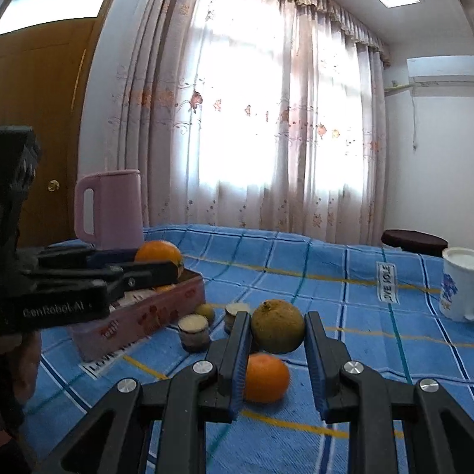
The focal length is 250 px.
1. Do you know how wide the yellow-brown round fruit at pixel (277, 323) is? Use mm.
24 mm
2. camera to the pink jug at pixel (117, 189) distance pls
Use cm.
50.1 cm
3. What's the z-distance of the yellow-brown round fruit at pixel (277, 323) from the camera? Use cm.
10.7 cm
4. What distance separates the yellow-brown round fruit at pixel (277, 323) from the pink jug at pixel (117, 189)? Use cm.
57.1 cm
